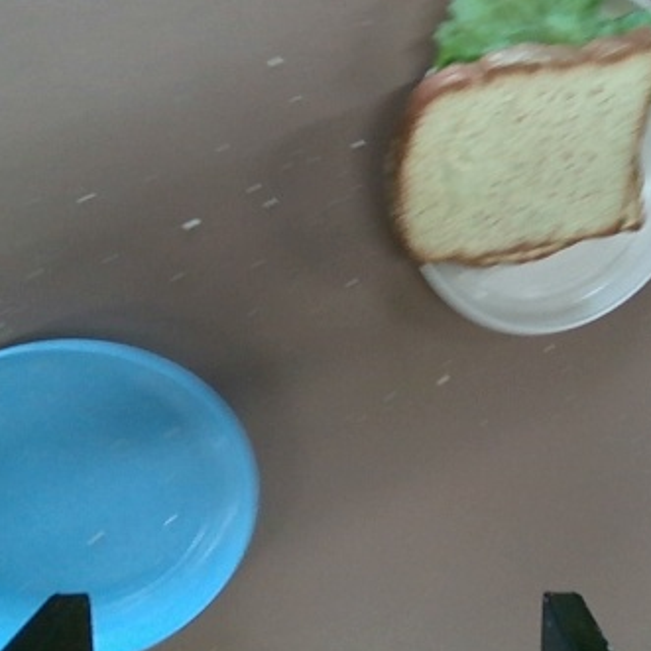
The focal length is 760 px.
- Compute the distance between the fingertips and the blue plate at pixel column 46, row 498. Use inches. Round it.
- 12 inches
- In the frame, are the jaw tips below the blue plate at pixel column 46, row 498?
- yes
